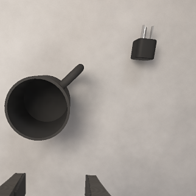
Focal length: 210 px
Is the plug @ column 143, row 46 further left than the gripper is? no
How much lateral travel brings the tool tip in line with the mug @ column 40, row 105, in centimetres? left by 3.6 centimetres
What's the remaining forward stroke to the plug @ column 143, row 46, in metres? 0.142 metres
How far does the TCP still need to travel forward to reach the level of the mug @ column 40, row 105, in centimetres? 17.6 centimetres
